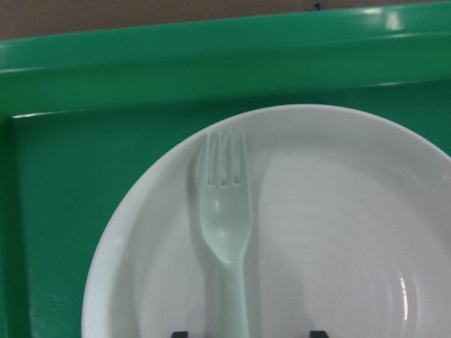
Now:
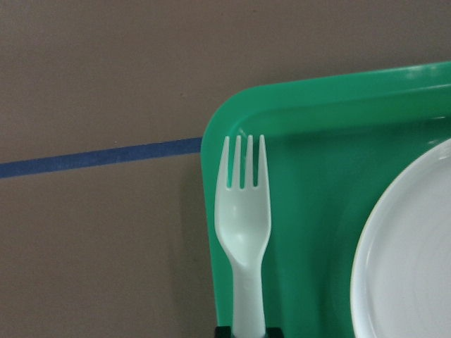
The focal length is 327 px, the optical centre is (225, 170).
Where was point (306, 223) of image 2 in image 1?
[68, 225]
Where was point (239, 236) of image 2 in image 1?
out of view
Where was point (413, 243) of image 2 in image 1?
[188, 254]
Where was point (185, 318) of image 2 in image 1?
out of view
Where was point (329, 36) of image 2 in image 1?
out of view
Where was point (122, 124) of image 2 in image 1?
out of view
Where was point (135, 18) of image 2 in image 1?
out of view
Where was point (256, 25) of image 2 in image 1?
out of view
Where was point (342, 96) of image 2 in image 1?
[71, 60]
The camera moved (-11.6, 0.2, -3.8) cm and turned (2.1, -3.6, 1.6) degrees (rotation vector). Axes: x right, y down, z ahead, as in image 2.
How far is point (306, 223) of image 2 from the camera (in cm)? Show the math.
Match in image 1: (68, 225)
Lens distortion: small
Without the rotation = (68, 225) rotated by (-2.1, 3.6, -1.6) degrees = (93, 240)
Parallax in x = 93 - 306 = -213 px
Pixels from centre = 93 - 225 = -132 px
Depth = (focal length * move right - pixels from centre * move ahead) / parallax = (327 * (-11.6) - (-132) * (-3.8)) / (-213) = (-3793.2 - 501.6) / (-213) = -4294.8 / (-213) = 20.2 cm
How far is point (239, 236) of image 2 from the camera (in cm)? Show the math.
Match in image 1: out of view, so can't triangulate
Estimated depth ≈ 14.5 cm
